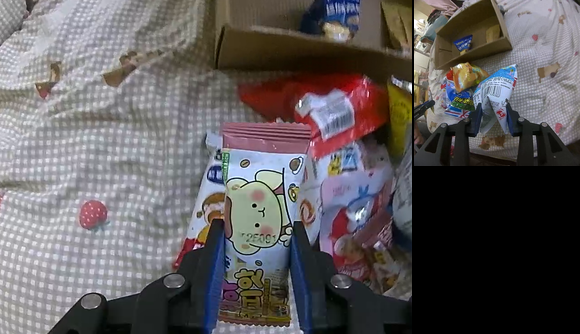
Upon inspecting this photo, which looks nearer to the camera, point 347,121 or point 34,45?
point 347,121

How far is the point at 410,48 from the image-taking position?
0.748 feet

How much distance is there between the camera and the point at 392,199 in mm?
154

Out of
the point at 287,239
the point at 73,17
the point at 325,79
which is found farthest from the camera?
the point at 73,17

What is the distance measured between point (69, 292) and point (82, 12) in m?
0.270

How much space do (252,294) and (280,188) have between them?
0.048 m

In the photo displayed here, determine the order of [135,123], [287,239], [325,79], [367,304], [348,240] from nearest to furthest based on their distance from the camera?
[367,304] < [287,239] < [348,240] < [325,79] < [135,123]

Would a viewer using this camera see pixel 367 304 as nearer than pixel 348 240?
Yes

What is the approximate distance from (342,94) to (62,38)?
0.271 meters

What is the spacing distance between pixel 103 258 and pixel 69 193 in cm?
5.5

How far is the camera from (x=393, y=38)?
237 mm

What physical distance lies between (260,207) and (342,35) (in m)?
0.199

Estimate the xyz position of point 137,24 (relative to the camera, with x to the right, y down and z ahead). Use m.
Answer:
(-0.074, -0.141, 0.247)

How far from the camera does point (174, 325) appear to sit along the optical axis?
68mm

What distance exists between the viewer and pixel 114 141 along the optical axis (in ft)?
0.683

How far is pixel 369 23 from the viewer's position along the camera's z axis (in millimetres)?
246

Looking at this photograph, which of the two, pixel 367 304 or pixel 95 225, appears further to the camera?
pixel 95 225

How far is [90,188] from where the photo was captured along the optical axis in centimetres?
19.9

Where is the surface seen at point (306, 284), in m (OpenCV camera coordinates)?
(0.029, 0.036, 0.075)

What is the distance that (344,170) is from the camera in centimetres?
15.7

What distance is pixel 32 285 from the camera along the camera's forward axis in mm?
167

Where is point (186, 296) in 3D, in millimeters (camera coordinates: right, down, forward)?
(-7, 40, 78)

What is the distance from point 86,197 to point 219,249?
0.447 ft
